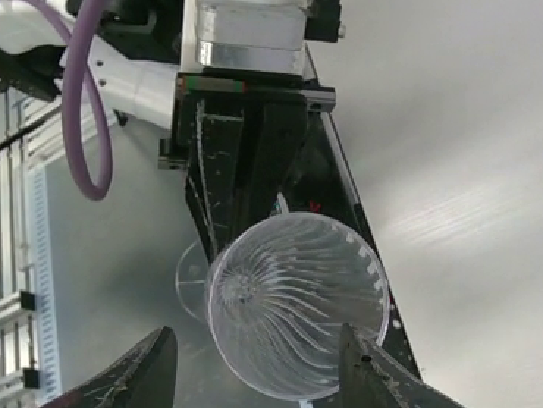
What's the z-distance of point (x=276, y=122) from the camera? Spell it out.
=> Twenty-eight centimetres.
What's the z-distance of point (x=526, y=245) from the camera? Spell it out.
=> Fifty-five centimetres.
What's the z-distance of point (x=336, y=383) from the camera? Spell it out.
=> Seventeen centimetres.
What's the z-distance of point (x=435, y=148) from the camera? Spell it out.
=> Sixty-three centimetres.
